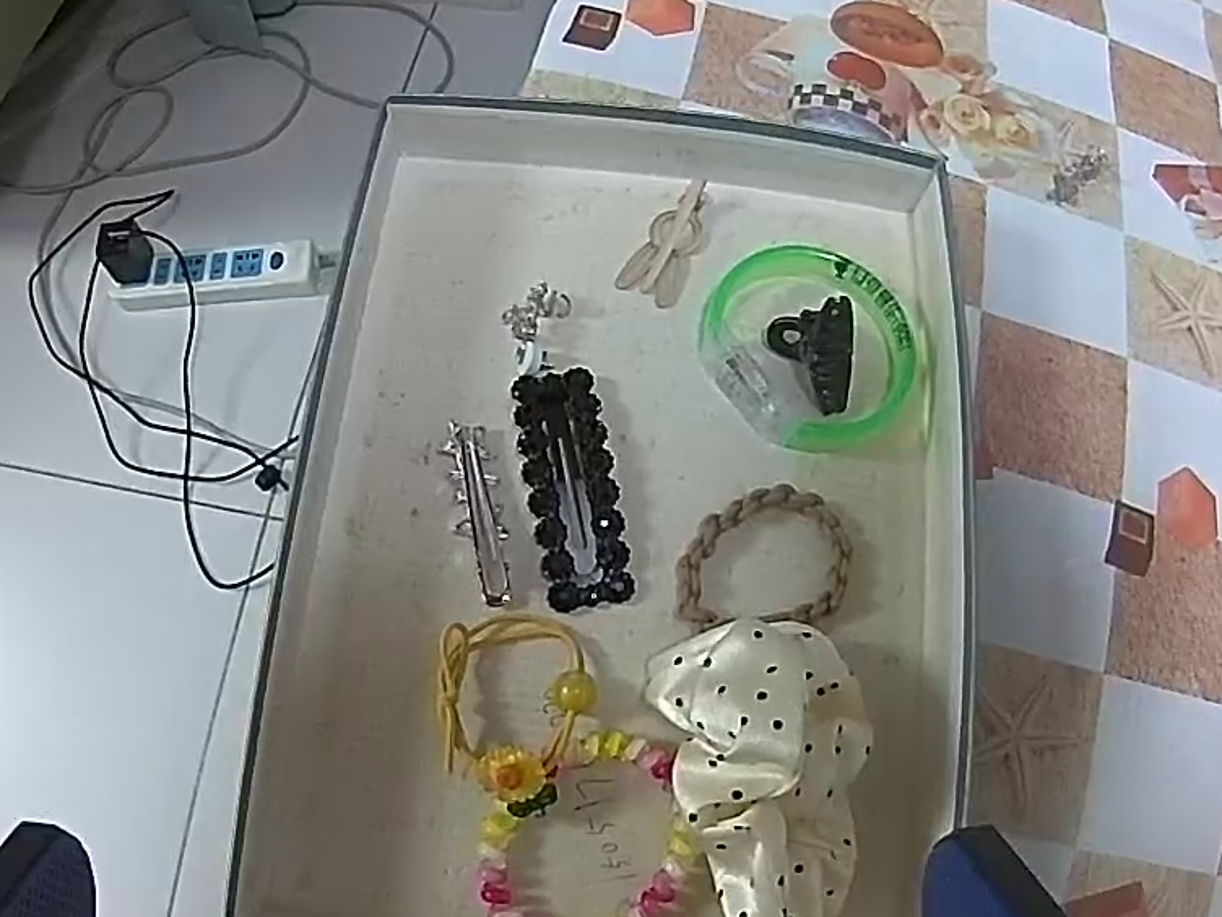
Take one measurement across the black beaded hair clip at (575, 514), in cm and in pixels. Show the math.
True span ≈ 7.9 cm
Edge pixels: (550, 371), (592, 604)
Span in pixels = √((592 − 550)² + (604 − 371)²) = 237 px
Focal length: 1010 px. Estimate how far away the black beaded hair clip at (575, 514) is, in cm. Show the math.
Distance = focal length × true span ÷ span in pixels = 1010 × 7.9 ÷ 237 = 33.7 cm
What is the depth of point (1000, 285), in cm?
34.9
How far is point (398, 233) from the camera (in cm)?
36.0
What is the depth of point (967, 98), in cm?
37.5
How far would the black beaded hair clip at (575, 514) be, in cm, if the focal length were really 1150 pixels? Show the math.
Distance = focal length × true span ÷ span in pixels = 1150 × 7.9 ÷ 237 = 38.3 cm
